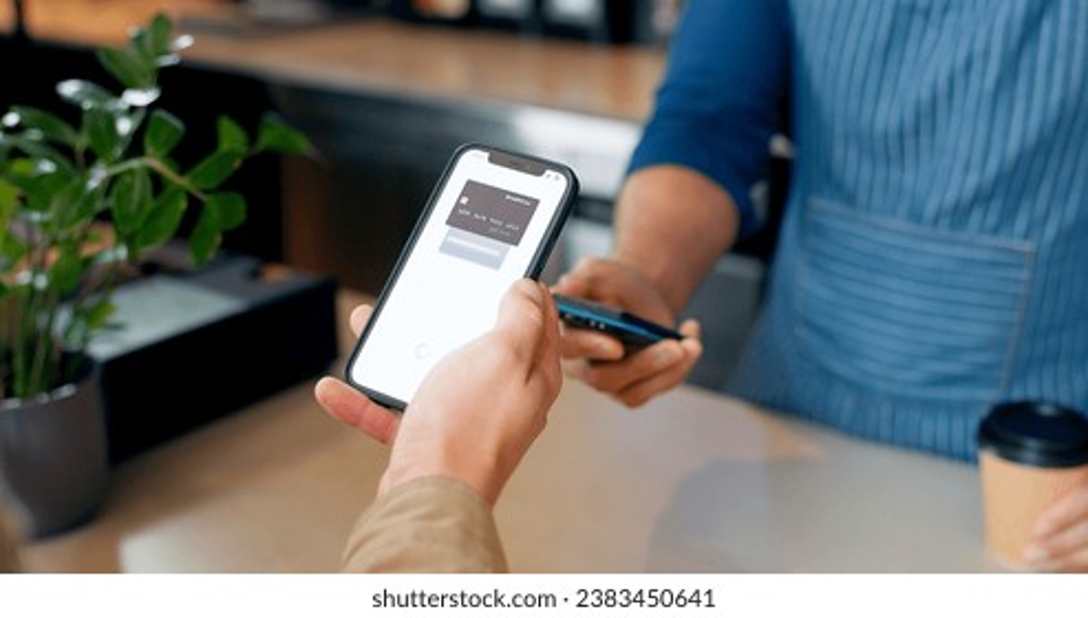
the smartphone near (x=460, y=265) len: 14.0 centimeters
